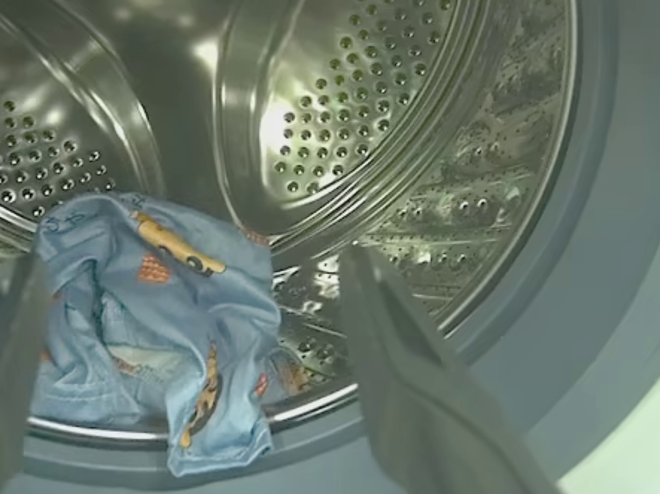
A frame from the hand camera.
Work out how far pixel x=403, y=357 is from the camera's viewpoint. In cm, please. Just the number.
7.9
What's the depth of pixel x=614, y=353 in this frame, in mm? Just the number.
236
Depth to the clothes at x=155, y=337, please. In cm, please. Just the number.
32.4
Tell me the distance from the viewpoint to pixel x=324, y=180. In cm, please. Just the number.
53.8
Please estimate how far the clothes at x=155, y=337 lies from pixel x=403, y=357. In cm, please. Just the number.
26.1
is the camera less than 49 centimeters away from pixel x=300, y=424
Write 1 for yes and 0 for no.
1
